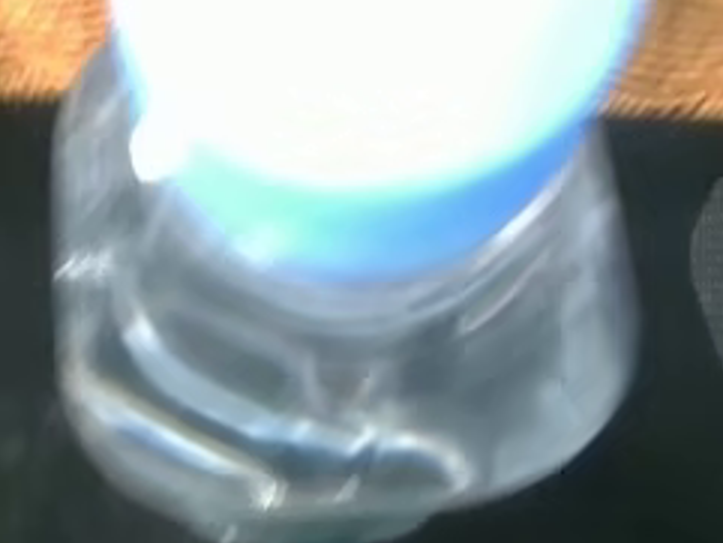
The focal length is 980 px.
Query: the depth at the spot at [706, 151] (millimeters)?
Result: 247 millimeters, roughly.
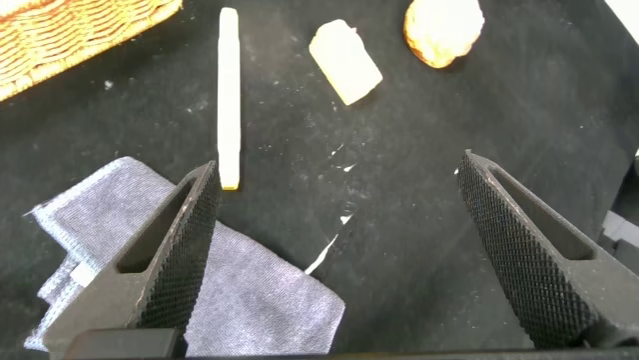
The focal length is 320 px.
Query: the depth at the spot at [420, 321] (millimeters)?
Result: 271 millimeters, roughly.
